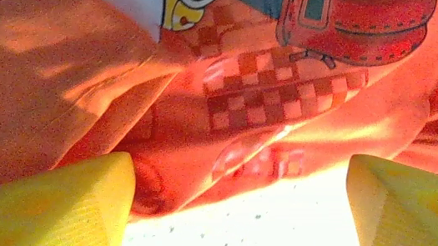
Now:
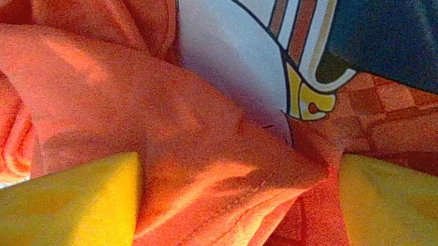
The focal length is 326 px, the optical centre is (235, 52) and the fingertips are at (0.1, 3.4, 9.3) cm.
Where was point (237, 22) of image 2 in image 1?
out of view
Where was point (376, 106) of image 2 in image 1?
[228, 18]
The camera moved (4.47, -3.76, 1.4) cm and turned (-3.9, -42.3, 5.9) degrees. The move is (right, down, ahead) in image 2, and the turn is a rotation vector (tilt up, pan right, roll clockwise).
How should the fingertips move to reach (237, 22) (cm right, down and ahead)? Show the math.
Match in image 1: out of view, so can't triangulate
Estimated depth ≈ 10.1 cm
Right of the camera = (x − centre x) × depth ÷ focal length = (237 − 235) × 10.1 ÷ 326 = 0.1 cm
Down from the camera = (y − centre y) × depth ÷ focal length = (22 − 52) × 10.1 ÷ 326 = -0.9 cm
Offset = (right, down, depth) − fingertips = (0.1, -0.9, 10.1) − (0.1, 3.4, 9.3) = (0.0, -4.3, 0.8) cm
Between the fingers? no
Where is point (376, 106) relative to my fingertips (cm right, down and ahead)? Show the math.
Match in image 1: (228, 18)
Lens distortion: small
Corrected for the turn = (228, 18) rotated by (3.9, 42.3, -5.9) degrees = (513, -35)
Disparity in y = -35 − 106 = -141 px
Pixels from centre = -35 − 52 = -87 px
Depth = (focal length × move down − pixels from centre × move ahead) ÷ disparity = (326 × (-3.76) − (-87) × 1.4) ÷ (-141) = (-1225.76 − (-121.8)) ÷ (-141) = -1103.96 ÷ (-141) = 7.8 cm
Right of the camera = (x − centre x) × depth ÷ focal length = (376 − 235) × 7.8 ÷ 326 = 3.4 cm
Down from the camera = (y − centre y) × depth ÷ focal length = (106 − 52) × 7.8 ÷ 326 = 1.3 cm
Offset = (right, down, depth) − fingertips = (3.4, 1.3, 7.8) − (0.1, 3.4, 9.3) = (3.3, -2.1, -1.5) cm
Between the fingers? no
